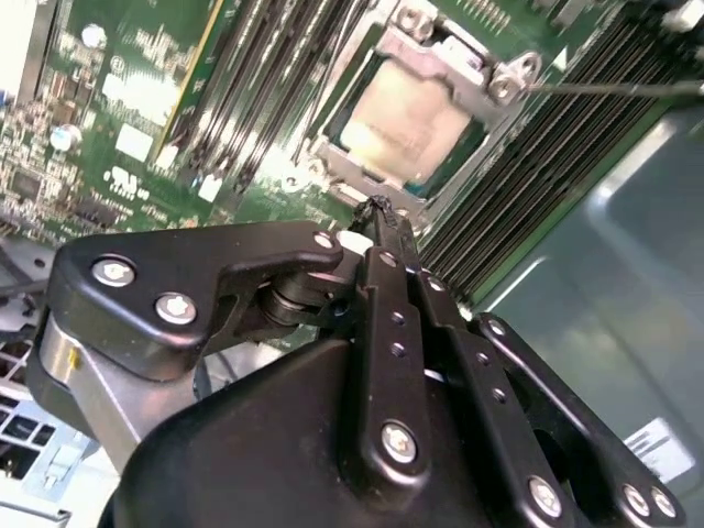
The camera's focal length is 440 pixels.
### What's the distance to the surface at x=680, y=303 from the camera position?
A) 14.6 centimeters
B) 36.0 centimeters
C) 22.9 centimeters
A

### What's the distance to the surface at x=20, y=230 from the camera position?
A) 89.7 centimeters
B) 21.2 centimeters
C) 10.3 centimeters
D) 43.6 centimeters
B

### What's the distance to the surface at x=463, y=371 from the camera position?
A) 4.2 centimeters
B) 9.2 centimeters
B

